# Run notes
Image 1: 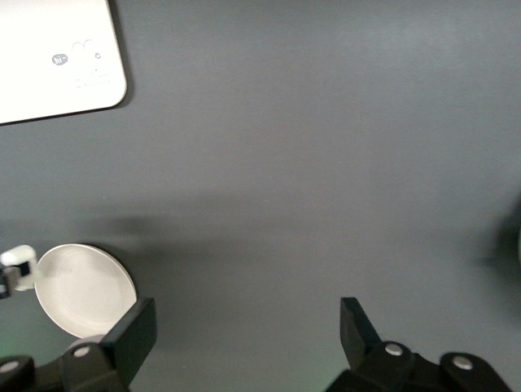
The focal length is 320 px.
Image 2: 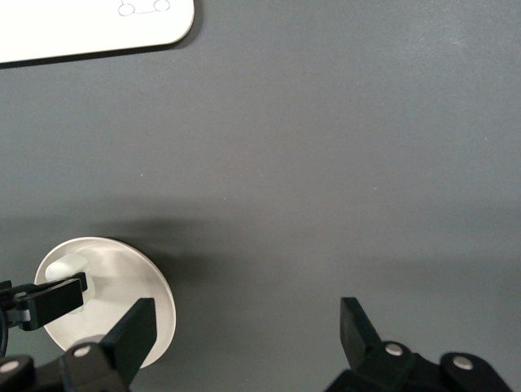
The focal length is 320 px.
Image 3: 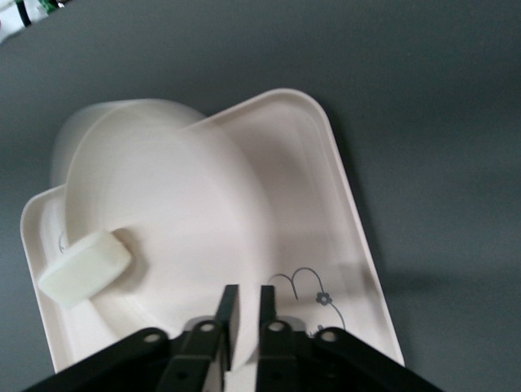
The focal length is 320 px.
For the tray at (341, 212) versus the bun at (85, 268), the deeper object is the bun.
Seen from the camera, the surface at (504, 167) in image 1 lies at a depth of 44 centimeters.
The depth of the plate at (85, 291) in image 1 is 59 centimeters.
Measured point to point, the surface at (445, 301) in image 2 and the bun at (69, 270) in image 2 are 48 centimeters apart.
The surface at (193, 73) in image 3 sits 25 centimeters from the camera.
